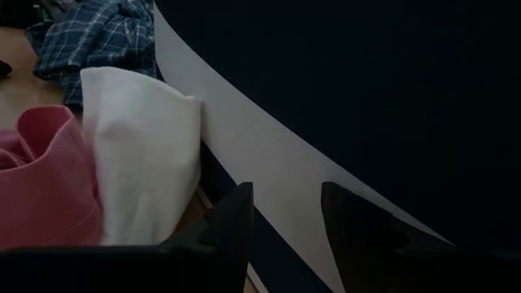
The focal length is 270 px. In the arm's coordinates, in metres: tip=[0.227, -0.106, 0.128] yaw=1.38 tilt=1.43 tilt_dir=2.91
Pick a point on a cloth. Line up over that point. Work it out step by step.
Cloth: at (142, 119)
Going straight down, the gripper lands at: (286, 192)
Offset right in the picture ≈ -0.083 m
Offset up in the picture ≈ 0.067 m
Picture right, in the arm's axes = (cos(yaw), sin(yaw)) = (cos(1.38), sin(1.38)) = (0.190, 0.982)
Picture up, in the arm's axes = (-sin(yaw), cos(yaw)) = (-0.982, 0.190)
Move = offset right × picture right + offset up × picture up = -0.083 × (0.190, 0.982) + 0.067 × (-0.982, 0.190) = (-0.082, -0.069) m
New position = tip + move = (0.227, -0.106) + (-0.082, -0.069) = (0.145, -0.175) m
Length of the move = √((-0.082)² + (-0.069)²) = 0.107 m
Lined up to begin with (within 0.02 m)? 0.107 ≥ 0.02, so no
